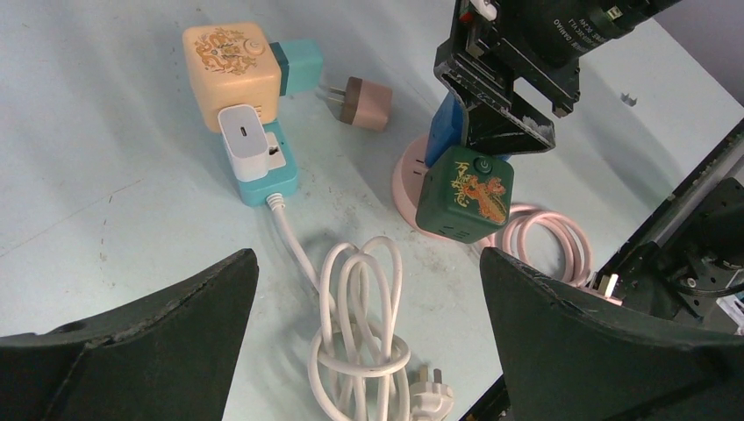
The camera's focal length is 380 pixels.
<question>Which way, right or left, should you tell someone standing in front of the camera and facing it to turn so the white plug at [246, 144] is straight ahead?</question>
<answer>Right</answer>
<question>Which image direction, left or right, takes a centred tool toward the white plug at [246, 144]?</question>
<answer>Left</answer>
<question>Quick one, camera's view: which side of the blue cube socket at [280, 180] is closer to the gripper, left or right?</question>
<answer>Right</answer>
